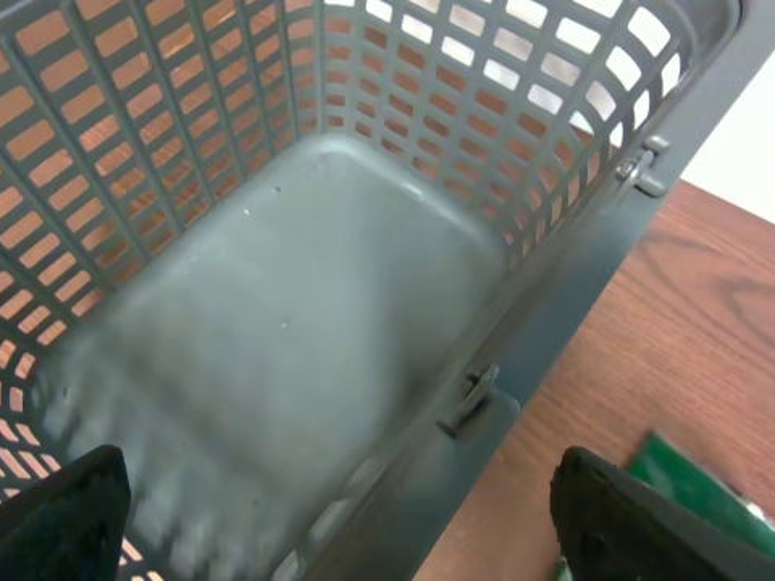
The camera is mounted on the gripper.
Q: From fingertips to the grey basket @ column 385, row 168, what's the distance, in mm? Roughly is fine.
A: 424
